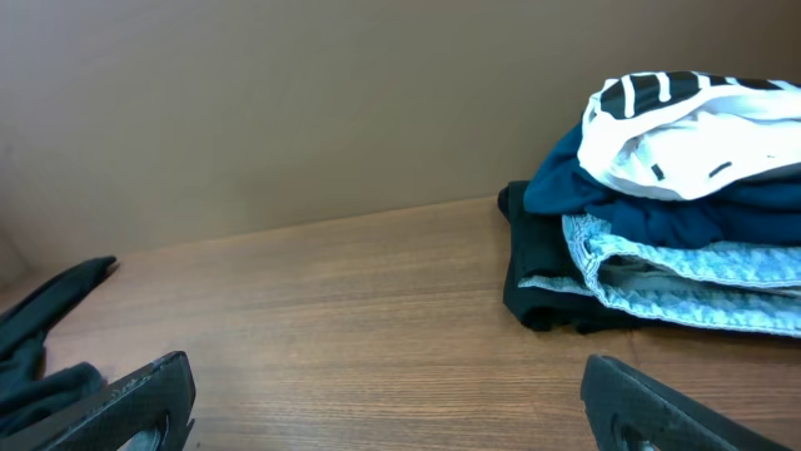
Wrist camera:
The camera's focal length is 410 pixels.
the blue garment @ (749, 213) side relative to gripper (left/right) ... right
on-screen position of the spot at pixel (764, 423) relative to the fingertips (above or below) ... below
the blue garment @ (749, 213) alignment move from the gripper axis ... right by 0.271 metres, then down by 0.050 metres
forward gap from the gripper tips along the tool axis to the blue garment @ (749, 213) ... 0.216 metres
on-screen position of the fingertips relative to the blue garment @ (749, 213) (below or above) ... below
